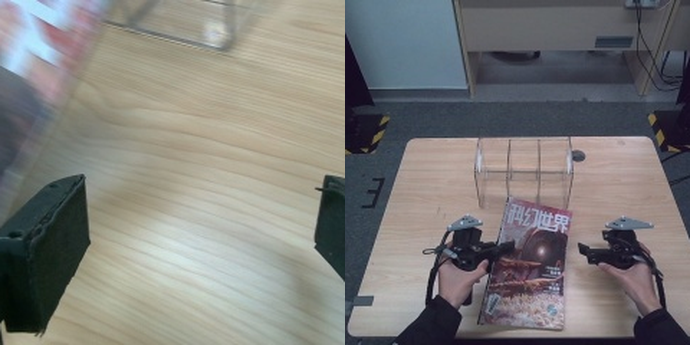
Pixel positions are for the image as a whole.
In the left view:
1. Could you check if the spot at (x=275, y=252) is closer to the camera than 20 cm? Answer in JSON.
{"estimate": true}
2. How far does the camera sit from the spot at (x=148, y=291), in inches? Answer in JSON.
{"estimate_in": 5.1}
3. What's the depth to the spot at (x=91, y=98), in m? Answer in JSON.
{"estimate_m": 0.196}
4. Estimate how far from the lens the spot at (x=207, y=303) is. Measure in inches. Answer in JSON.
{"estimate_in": 4.9}
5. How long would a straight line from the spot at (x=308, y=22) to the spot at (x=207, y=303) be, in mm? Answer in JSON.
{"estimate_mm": 179}
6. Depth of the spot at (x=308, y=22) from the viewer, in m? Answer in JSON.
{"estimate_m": 0.196}
